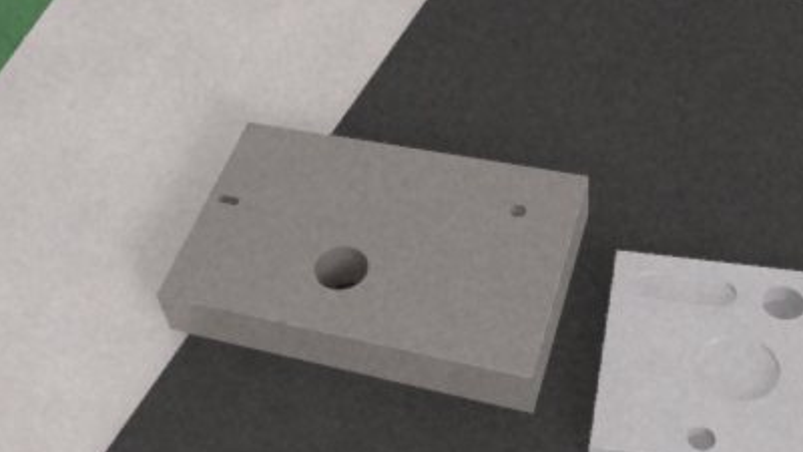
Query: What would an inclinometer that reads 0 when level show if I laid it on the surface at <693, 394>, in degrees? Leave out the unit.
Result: 1
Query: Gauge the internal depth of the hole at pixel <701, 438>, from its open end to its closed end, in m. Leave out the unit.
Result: 0.006
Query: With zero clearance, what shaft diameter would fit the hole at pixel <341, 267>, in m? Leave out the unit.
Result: 0.027
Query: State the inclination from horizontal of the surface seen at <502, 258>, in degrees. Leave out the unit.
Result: 0
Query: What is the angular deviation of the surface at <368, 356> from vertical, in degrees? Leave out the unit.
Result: 0
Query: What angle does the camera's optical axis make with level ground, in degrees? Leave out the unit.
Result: 50
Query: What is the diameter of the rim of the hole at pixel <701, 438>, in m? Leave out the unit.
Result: 0.011
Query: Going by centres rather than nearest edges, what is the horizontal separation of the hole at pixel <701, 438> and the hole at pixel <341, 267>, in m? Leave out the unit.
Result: 0.178
